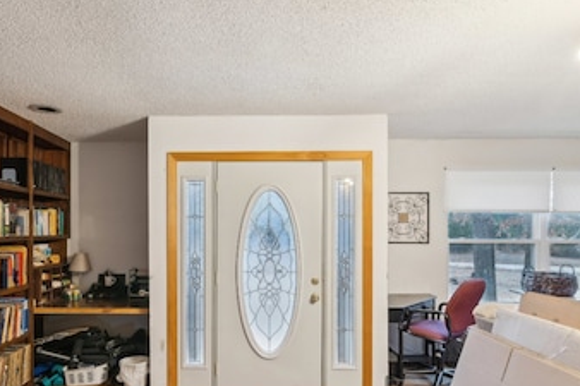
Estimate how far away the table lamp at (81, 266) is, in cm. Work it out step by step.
Opposite edges: (78, 250), (78, 286)
Real size ≈ 37.0 cm
Size in pixels = 286 - 250 = 36 px
Focal length ≈ 390 px
Distance from the camera = focal length * real size / size in pixels = 390 * 37.0 / 36 = 400.8 cm
